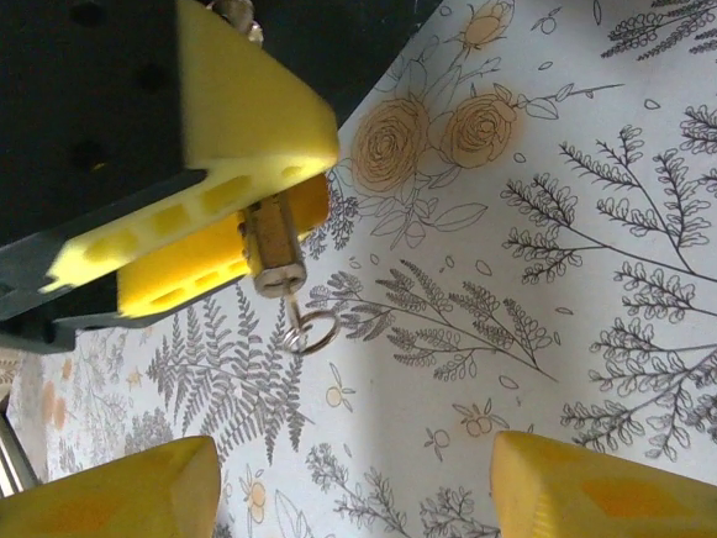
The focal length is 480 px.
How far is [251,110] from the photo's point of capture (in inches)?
3.52

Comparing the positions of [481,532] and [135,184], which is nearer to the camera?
[135,184]

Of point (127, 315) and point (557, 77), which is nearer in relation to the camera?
point (127, 315)

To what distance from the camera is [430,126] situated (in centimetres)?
18.2

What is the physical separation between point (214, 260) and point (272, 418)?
0.398 feet

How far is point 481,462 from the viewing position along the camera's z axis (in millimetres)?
148

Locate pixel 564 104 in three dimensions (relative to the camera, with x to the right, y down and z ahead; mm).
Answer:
(63, -50, 148)

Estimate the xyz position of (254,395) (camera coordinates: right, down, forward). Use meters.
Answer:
(-0.050, 0.061, 0.230)

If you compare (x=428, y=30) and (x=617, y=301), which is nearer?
(x=617, y=301)

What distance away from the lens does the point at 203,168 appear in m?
0.082

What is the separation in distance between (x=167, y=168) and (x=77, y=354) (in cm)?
40.4

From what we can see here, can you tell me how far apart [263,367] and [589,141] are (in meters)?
0.166

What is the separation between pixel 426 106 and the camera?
7.27 inches

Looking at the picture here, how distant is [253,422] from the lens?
8.98 inches

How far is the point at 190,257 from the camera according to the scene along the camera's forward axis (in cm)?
11.9

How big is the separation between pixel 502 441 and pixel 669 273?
0.069 m

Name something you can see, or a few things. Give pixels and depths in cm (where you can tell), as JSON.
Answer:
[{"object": "key", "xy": [281, 279], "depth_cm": 10.6}, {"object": "brass padlock", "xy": [269, 238], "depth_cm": 10.3}, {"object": "small wire ring", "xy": [309, 335]}]

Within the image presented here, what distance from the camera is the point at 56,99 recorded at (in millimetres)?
79
